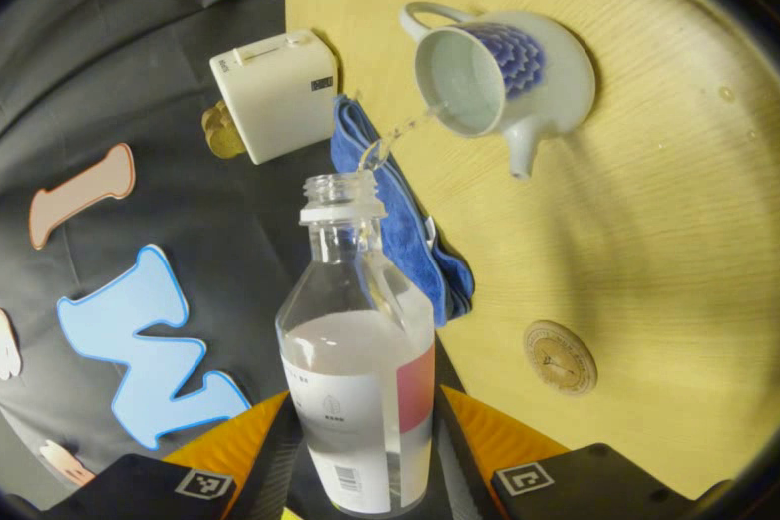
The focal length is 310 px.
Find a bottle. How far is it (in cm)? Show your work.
Position in the image: (353, 319)
Opposite edges: (282, 356), (434, 335)
Size in pixels = sqrt((434 - 282)^2 + (356 - 335)^2) = 153 px
Physical size: about 5.0 cm
Depth = focal length * physical size / size in pixels = 310 * 5.0 / 153 = 10.1 cm
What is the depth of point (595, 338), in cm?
17.5
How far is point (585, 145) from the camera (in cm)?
12.6
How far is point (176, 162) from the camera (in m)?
0.501
